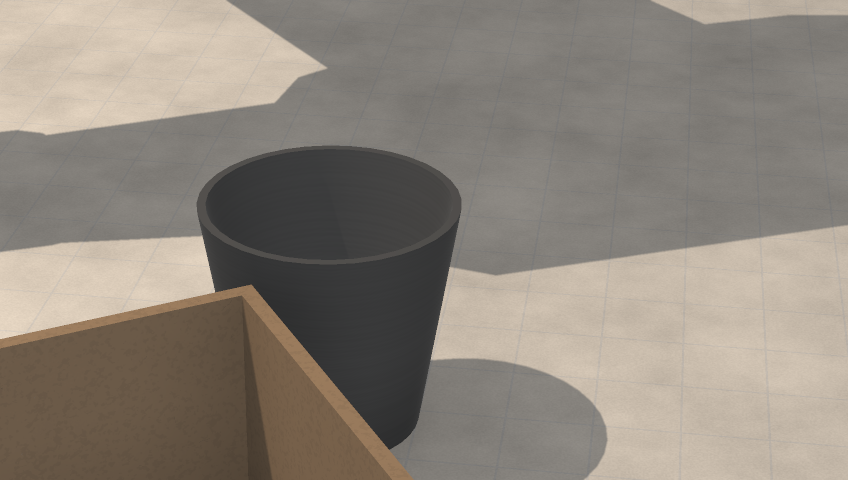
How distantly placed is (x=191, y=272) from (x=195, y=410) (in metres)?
0.164

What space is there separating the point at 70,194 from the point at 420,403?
9.23 inches

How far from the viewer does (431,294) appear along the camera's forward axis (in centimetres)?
62.9

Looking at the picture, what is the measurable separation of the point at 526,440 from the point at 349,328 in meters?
0.087

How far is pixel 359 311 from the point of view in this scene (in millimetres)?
611

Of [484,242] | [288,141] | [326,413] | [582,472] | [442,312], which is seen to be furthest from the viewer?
[288,141]

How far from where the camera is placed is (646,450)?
658 mm

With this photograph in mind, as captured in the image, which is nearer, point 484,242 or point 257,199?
point 257,199

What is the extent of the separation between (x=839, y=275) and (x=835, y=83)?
20.2 cm

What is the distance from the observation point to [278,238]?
0.678 meters

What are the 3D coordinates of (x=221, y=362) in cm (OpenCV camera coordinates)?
(-6.4, 3.9, 60.5)

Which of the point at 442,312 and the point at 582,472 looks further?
the point at 442,312

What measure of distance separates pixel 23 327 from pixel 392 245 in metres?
0.152

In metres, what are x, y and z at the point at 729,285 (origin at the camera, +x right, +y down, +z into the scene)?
(0.122, 0.018, 0.762)

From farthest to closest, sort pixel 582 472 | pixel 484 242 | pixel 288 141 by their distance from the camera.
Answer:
pixel 288 141, pixel 484 242, pixel 582 472

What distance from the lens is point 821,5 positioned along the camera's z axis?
1043 millimetres

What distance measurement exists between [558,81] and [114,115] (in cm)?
21.8

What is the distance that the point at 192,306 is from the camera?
59.1 cm

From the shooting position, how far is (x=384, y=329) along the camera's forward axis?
620 mm

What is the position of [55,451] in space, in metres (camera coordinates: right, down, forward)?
(-0.114, 0.066, 0.591)

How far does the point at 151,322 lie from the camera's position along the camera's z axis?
58.7cm

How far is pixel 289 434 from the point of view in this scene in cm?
58.2

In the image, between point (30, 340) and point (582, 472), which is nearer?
point (30, 340)
